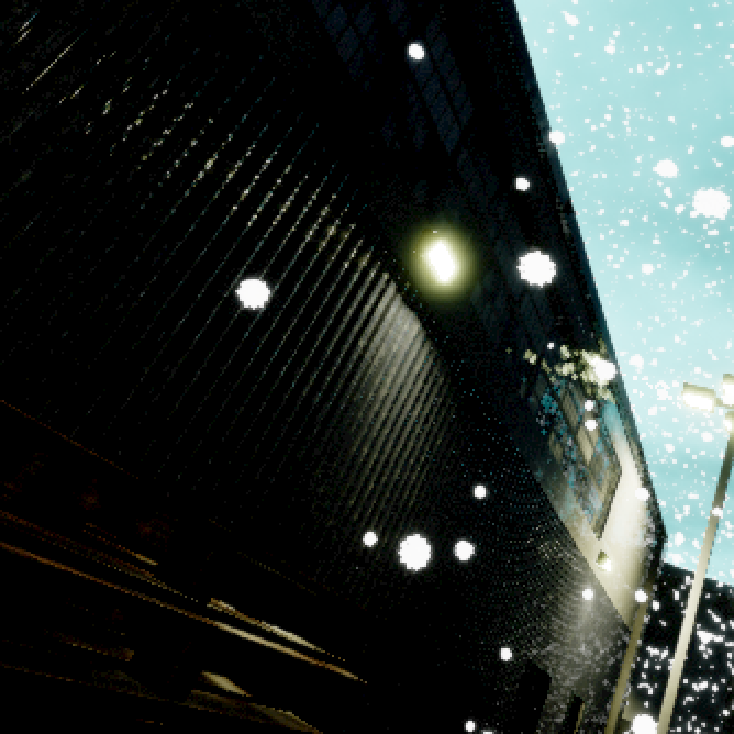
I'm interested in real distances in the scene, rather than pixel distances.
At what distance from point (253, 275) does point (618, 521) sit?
12.3m

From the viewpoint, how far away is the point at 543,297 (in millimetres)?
9169

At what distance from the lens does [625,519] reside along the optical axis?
15.1 m

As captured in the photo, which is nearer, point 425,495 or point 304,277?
point 304,277

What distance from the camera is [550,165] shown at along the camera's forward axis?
306 inches

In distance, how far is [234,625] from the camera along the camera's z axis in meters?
2.21

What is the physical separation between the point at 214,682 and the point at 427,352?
14.1 ft

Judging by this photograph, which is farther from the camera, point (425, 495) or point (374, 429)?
point (425, 495)

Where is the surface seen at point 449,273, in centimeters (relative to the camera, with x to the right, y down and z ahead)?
(78, -88, 631)

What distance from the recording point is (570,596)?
41.5 ft

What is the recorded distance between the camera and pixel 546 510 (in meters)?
10.6

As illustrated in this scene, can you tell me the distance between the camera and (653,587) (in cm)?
1858

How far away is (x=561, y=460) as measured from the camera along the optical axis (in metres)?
11.2

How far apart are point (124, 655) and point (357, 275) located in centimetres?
358

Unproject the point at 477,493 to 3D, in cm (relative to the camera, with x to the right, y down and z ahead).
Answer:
(88, 93, 551)

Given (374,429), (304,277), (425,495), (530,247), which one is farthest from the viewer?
(530,247)

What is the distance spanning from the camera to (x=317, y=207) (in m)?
4.97

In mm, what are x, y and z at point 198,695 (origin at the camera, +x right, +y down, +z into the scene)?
(-454, 903, 2206)

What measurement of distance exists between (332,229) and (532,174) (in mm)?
3558

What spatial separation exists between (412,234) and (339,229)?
100cm

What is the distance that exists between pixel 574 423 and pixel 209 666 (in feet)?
30.5

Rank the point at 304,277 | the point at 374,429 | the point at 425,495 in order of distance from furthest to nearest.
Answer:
the point at 425,495
the point at 374,429
the point at 304,277
